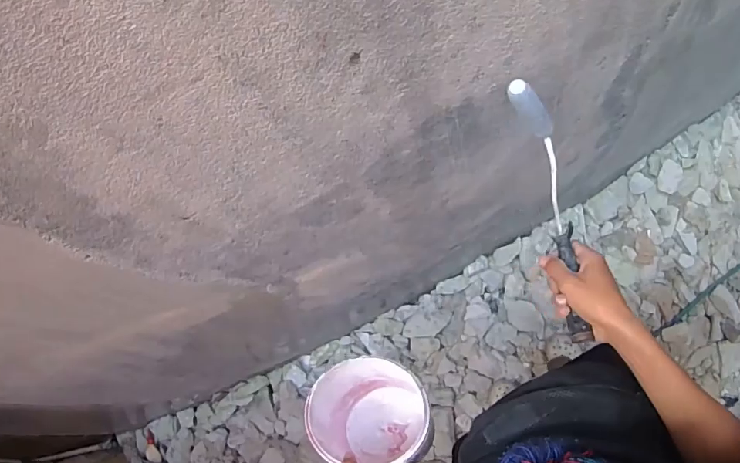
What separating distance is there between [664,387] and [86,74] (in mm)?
586

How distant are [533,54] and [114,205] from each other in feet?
1.843

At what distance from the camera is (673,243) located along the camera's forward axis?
55.24 inches

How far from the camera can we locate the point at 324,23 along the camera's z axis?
0.395 meters

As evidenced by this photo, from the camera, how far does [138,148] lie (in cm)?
42.8

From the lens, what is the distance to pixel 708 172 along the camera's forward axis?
1393mm

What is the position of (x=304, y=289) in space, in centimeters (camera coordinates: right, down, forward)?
(-13.8, 12.3, 99.1)

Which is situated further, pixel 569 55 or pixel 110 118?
pixel 569 55

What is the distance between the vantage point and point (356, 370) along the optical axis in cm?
66.9

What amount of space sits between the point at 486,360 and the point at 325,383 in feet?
3.054

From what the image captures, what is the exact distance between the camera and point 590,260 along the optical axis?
489mm

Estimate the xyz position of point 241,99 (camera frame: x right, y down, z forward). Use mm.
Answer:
(-127, -124, 439)

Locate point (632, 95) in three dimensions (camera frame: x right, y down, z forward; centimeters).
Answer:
(57.0, -28.6, 89.5)

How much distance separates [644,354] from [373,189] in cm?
46.0

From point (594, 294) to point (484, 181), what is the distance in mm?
514

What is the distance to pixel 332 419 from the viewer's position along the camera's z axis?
691mm

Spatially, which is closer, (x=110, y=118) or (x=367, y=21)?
(x=110, y=118)

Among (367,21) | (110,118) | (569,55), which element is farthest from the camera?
(569,55)

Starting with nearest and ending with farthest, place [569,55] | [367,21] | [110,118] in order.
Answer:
[110,118], [367,21], [569,55]

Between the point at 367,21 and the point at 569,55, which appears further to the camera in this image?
the point at 569,55

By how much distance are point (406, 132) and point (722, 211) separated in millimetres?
1415

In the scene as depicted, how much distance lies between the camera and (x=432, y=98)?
0.584 meters

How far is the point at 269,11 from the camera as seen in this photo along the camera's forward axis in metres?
0.358
